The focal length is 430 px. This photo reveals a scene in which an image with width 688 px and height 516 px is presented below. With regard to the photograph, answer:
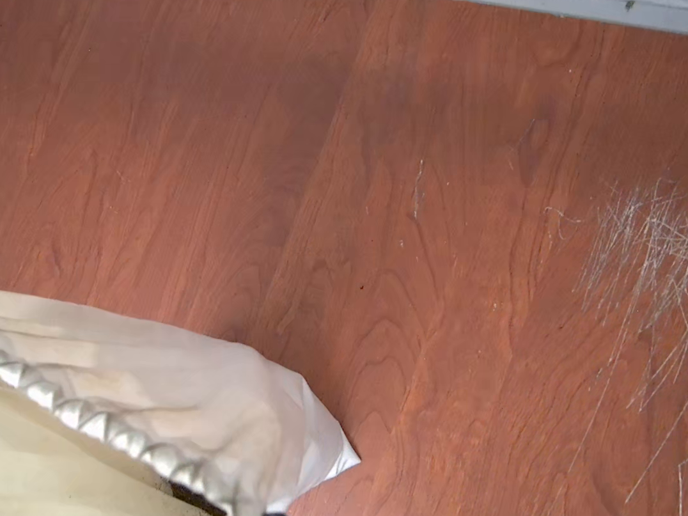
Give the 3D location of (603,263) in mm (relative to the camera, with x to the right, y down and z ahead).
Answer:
(201, 7, 393)

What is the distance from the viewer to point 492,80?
1.456 feet

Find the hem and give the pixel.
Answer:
(41,384)

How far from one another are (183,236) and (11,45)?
0.36 metres

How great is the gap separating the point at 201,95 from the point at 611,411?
46.1cm

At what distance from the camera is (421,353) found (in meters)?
0.38

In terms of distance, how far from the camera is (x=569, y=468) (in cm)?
35.4

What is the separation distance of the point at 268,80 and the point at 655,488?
18.20 inches

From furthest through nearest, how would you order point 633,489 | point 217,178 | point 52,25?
point 52,25 > point 217,178 > point 633,489

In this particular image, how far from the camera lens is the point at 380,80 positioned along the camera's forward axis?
17.83 inches

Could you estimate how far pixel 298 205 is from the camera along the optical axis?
424mm

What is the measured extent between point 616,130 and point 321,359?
30.7 cm

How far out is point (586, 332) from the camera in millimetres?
380

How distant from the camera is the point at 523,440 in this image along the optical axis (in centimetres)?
36.0

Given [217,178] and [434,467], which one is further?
[217,178]

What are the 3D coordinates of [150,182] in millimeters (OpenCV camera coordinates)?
(-211, -76, 441)

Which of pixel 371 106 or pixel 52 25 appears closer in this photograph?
pixel 371 106

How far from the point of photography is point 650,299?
15.12 inches
